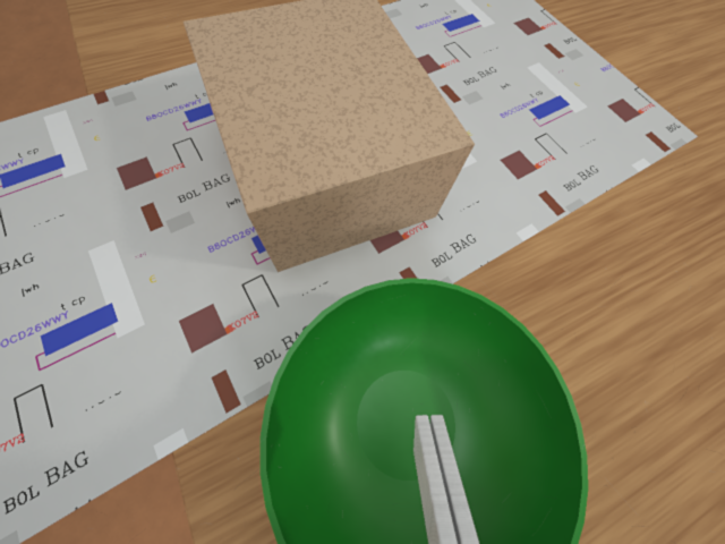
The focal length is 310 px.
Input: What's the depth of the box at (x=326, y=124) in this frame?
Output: 0.181m
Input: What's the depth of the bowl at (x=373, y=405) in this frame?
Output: 0.201m
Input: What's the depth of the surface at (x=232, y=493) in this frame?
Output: 0.183m
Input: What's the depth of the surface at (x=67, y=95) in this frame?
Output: 1.170m
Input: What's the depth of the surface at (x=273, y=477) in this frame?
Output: 0.146m
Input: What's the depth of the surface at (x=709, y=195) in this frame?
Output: 0.290m
